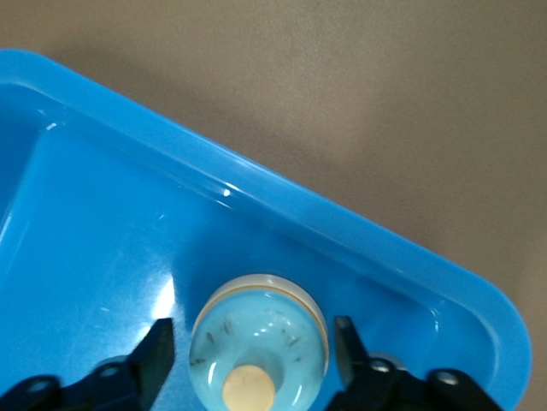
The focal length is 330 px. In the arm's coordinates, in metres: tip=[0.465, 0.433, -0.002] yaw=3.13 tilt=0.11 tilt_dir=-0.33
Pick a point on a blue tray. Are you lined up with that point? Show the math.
Blue tray: at (130, 214)
Going straight down, the gripper lands at: (253, 327)
Gap right in the image ~ -0.061 m
Gap up in the image ~ 0.056 m
Image right, in the arm's axes = (cos(yaw), sin(yaw)) = (cos(3.13), sin(3.13)) = (-1.000, 0.012)
Image up, in the arm's axes = (-sin(yaw), cos(yaw)) = (-0.012, -1.000)
Move = gap right * image right + gap up * image up = -0.061 * (-1.000, 0.012) + 0.056 * (-0.012, -1.000) = (0.060, -0.057) m
Goal = tip + move = (0.465, 0.433) + (0.060, -0.057) = (0.525, 0.376) m
Distance to move = sqrt(0.060**2 + (-0.057)**2) = 0.083 m
Lined up (within 0.02 m)? 0.083 >= 0.02, so no
